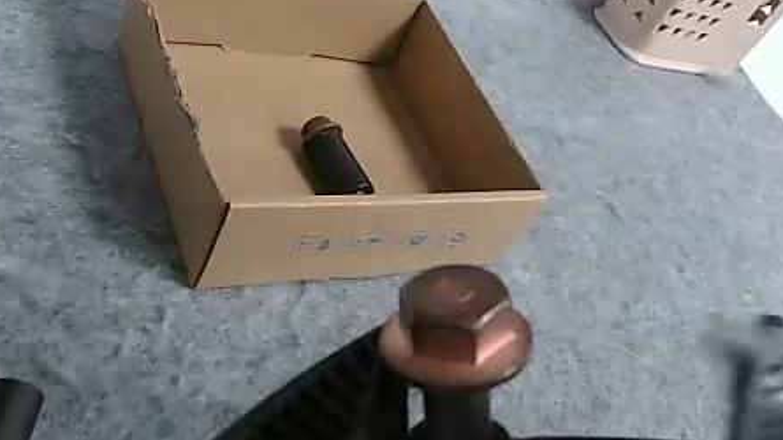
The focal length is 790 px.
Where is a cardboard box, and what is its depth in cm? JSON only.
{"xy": [238, 50], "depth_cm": 40.2}
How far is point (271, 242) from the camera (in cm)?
29.1
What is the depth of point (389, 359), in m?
0.11
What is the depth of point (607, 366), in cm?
37.0
